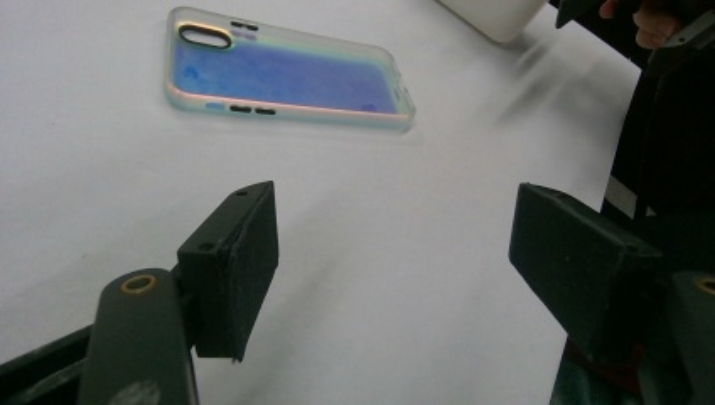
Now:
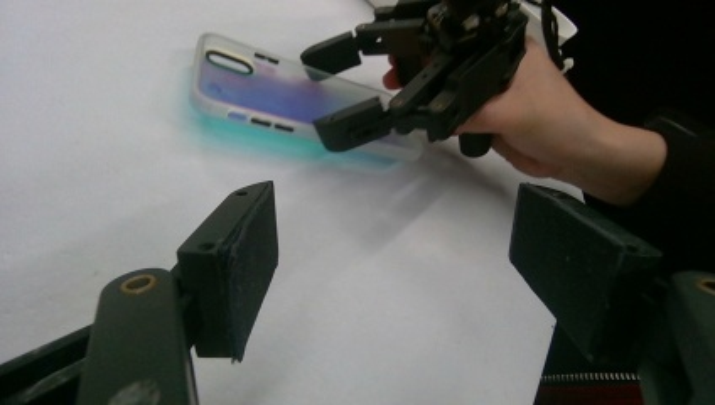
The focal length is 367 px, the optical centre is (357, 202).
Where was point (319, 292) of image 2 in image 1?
[319, 266]
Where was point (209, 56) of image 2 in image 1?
[183, 33]
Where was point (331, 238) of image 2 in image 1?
[329, 208]
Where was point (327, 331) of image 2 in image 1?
[330, 305]
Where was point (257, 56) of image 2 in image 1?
[234, 25]
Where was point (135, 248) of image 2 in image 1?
[119, 238]
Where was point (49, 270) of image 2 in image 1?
[31, 268]
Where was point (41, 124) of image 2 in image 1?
[10, 118]
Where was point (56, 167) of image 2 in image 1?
[30, 162]
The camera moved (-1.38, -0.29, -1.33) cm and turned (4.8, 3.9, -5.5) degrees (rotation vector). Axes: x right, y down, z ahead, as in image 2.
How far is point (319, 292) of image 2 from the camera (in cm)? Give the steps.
Same point in image 1: (319, 266)
Lens distortion: small
Without the rotation = (319, 266) rotated by (-4.8, -3.9, 5.5) degrees = (285, 294)
Parallax in x = 285 − 319 = -34 px
Pixels from centre = 285 − 357 = -72 px
Depth = (focal length × move right − pixels from centre × move ahead) / parallax = (367 × (-1.38) − (-72) × (-1.33)) / (-34) = (-506.46 − 95.76) / (-34) = -602.22 / (-34) = 17.7 cm
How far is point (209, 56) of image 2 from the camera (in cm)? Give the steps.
Same point in image 1: (183, 33)
Lens distortion: small
Without the rotation = (183, 33) rotated by (-4.8, -3.9, 5.5) degrees = (174, 47)
Parallax in x = 174 − 209 = -35 px
Pixels from centre = 174 − 357 = -183 px
Depth = (focal length × move right − pixels from centre × move ahead) / parallax = (367 × (-1.38) − (-183) × (-1.33)) / (-35) = (-506.46 − 243.39) / (-35) = -749.85 / (-35) = 21.4 cm
